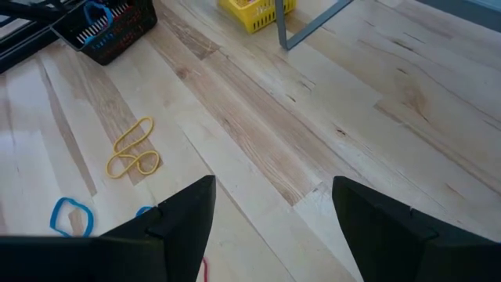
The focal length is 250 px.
Shift needed to aim at the black basket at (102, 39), excluding any forward motion in millimetres? Roughly is fine. Just the number. Count right and down as positive. -> (-248, -67)
Would a 220 millimetres advance of the TCP along its approach vector fall short of the black basket? Write 1 for yes and 0 for no. -> 1
